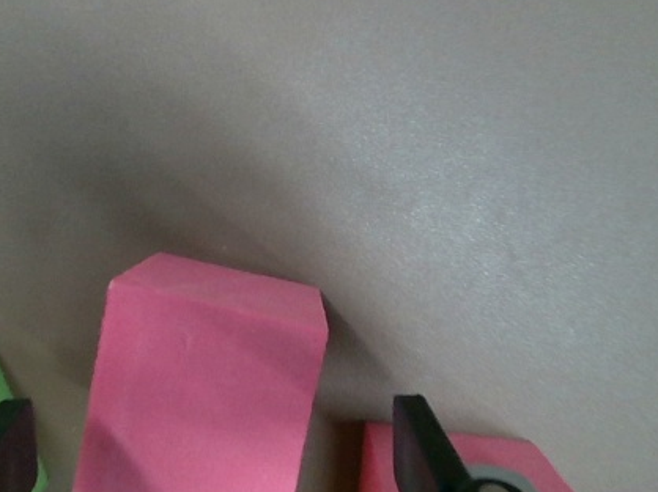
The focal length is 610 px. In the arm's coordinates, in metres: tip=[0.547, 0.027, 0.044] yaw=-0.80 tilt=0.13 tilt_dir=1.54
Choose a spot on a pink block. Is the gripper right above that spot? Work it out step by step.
Pink block: pixel (211, 349)
Spot straight below the gripper: (215, 404)
Offset right in the image ≈ 0.001 m
Offset up in the image ≈ 0.018 m
Image right, in the arm's axes = (cos(yaw), sin(yaw)) = (cos(-0.80), sin(-0.80)) = (0.697, -0.717)
Image up, in the arm's axes = (-sin(yaw), cos(yaw)) = (0.717, 0.697)
Move = offset right × image right + offset up × image up = 0.001 × (0.697, -0.717) + 0.018 × (0.717, 0.697) = (0.014, 0.012) m
Target = tip + move = (0.547, 0.027) + (0.014, 0.012) = (0.561, 0.039) m
Distance to move = √(0.014² + 0.012²) = 0.018 m
Lined up (within 0.02 m)? 0.018 < 0.02, so yes
